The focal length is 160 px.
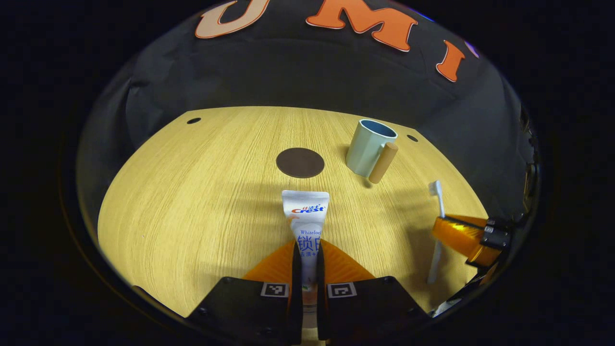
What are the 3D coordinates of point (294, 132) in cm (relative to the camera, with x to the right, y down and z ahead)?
(-3.5, -13.3, 37.6)

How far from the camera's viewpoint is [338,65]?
0.385m

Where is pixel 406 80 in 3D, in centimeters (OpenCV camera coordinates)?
(39.6, -44.6, 39.9)

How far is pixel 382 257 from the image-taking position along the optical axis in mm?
169

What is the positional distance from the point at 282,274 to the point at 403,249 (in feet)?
0.659

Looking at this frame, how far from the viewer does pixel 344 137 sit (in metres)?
0.406

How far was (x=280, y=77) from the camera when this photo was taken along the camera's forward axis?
16.69 inches

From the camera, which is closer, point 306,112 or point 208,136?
point 208,136

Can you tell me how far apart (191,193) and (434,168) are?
64.0cm

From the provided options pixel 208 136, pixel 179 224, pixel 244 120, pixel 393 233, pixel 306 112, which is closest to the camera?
pixel 179 224

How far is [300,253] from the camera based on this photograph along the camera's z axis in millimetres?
104

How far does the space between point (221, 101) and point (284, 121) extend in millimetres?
324

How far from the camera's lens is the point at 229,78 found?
386 millimetres

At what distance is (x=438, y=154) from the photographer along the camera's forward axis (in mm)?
490

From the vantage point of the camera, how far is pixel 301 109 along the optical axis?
0.530 meters

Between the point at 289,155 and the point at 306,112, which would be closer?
the point at 289,155

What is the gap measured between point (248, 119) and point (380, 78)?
50.7 cm

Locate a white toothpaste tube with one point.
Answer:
(305, 226)
